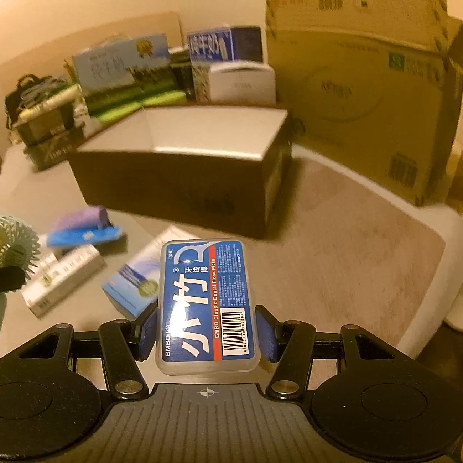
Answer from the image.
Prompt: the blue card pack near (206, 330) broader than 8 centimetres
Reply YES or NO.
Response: NO.

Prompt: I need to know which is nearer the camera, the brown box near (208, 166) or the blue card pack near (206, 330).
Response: blue card pack

